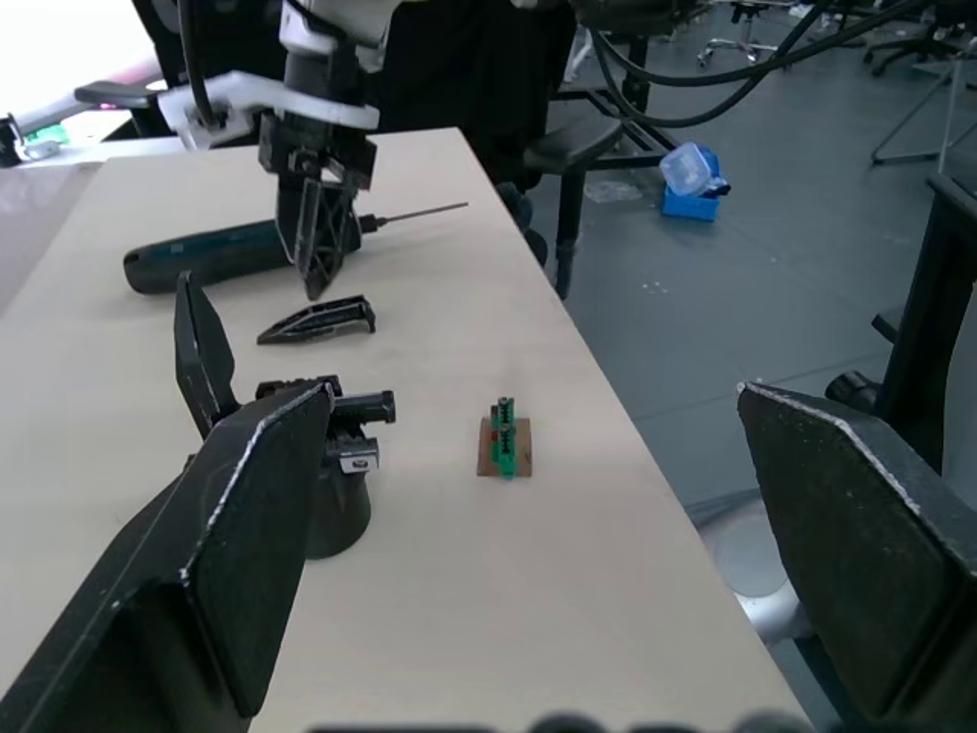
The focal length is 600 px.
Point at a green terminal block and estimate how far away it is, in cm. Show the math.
Pixel: (504, 411)
Opposite edges: (503, 397), (503, 477)
Size in pixels = 477 − 397 = 80 px
True size ≈ 4.4 cm
Depth = focal length × true size ÷ size in pixels = 600 × 4.4 ÷ 80 = 33.0 cm
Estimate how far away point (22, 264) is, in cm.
47.4
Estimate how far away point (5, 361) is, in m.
0.379
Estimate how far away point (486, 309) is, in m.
0.417
